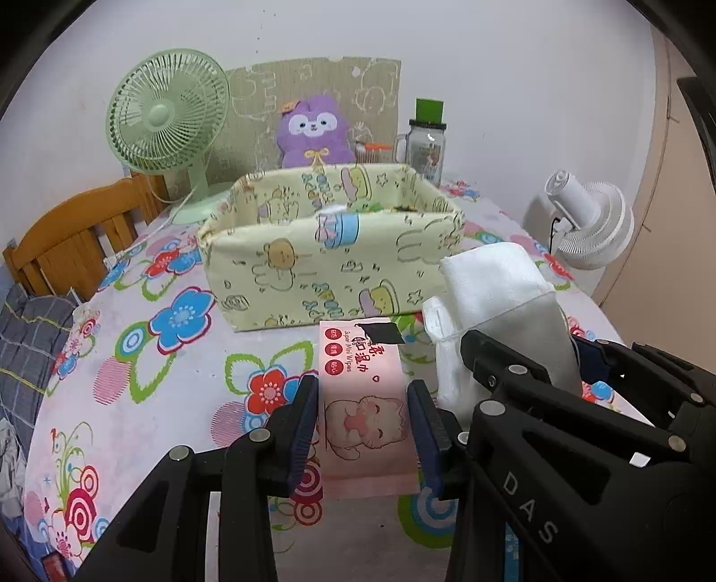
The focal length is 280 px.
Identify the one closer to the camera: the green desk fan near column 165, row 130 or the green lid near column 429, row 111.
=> green desk fan
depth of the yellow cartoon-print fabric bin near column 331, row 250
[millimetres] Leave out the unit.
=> 180
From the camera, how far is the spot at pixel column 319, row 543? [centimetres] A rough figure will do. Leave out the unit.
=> 12
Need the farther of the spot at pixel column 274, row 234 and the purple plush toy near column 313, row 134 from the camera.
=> purple plush toy near column 313, row 134
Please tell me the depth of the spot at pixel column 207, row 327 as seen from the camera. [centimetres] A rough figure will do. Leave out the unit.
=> 24
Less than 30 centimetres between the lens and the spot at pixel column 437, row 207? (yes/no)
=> Yes
